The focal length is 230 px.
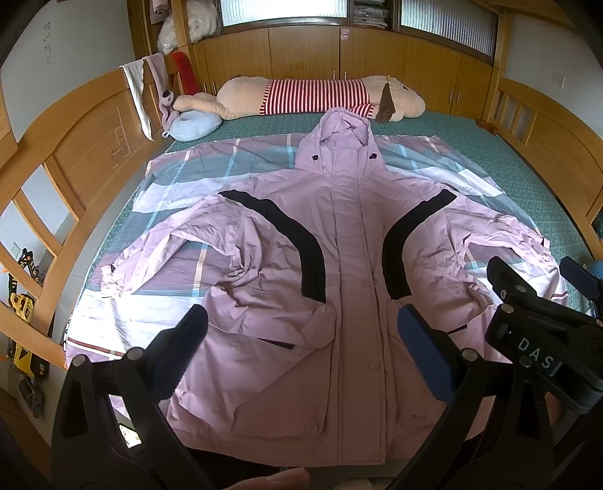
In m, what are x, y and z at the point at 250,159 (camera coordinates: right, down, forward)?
(-0.166, -0.263, 0.706)

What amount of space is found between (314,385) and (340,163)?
0.515 meters

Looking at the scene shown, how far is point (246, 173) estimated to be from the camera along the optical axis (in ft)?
2.145

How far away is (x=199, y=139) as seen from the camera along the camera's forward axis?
0.857 meters

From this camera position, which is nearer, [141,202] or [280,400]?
[280,400]

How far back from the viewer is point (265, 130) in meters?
0.859

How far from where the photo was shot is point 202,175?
66.6 centimetres

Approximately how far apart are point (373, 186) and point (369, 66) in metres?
0.923

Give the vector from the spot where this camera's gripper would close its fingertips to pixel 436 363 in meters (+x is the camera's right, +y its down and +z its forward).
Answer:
(0.051, 0.012, -0.063)

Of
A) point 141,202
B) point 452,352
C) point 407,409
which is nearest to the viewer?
point 452,352

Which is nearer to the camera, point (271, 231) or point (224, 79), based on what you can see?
point (271, 231)

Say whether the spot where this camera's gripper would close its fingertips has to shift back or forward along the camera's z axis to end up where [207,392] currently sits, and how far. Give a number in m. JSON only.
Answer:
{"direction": "forward", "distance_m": 0.120}

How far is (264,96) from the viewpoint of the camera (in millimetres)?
912

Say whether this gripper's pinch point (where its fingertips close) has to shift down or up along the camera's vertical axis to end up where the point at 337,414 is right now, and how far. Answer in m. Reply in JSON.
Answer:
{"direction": "down", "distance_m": 0.206}

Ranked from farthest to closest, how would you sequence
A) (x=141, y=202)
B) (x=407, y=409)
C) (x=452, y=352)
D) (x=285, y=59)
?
1. (x=285, y=59)
2. (x=141, y=202)
3. (x=407, y=409)
4. (x=452, y=352)

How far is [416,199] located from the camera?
20.59 inches

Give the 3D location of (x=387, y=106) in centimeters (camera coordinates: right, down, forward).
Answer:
(38.5, -60.6, 87.3)

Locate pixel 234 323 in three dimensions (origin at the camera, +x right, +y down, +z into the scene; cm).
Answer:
(-9.8, 12.0, 31.2)

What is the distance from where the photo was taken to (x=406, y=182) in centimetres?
56.9

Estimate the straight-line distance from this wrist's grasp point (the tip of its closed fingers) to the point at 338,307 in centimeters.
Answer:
24.6

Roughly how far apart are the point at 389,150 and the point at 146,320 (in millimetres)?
839

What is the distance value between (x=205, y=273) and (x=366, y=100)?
981 mm

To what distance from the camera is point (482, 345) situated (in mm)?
268

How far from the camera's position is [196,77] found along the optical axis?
97.7 centimetres

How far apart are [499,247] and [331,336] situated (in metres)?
0.487

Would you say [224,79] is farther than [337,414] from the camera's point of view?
Yes

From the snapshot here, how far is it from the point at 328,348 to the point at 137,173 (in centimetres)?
86.2
